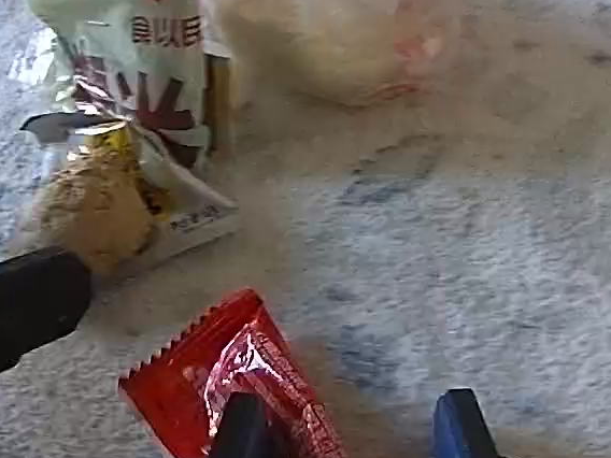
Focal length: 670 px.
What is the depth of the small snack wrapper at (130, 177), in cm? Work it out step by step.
Actual span ≈ 3.6 cm
Edge pixels: (123, 271), (134, 126)
Apparent span = √((134 − 123)² + (271 − 126)²) = 145 px
Depth = focal length × actual span ÷ apparent span = 670 × 3.6 ÷ 145 = 16.6 cm
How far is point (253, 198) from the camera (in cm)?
17.4
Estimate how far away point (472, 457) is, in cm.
9.4
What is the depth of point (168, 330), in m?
0.152
